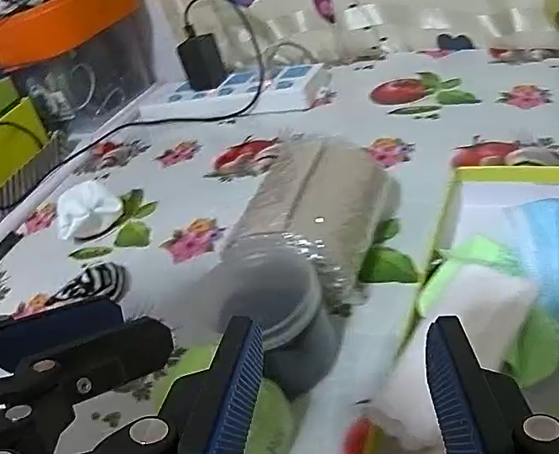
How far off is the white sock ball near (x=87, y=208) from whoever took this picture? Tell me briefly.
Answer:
I'd estimate 18.0 in.
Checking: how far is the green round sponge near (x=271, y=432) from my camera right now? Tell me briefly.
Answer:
Roughly 9.3 in from the viewpoint.
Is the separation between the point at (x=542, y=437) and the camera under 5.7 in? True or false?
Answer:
True
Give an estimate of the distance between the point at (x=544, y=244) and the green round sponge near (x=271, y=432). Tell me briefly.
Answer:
Close to 6.9 in.
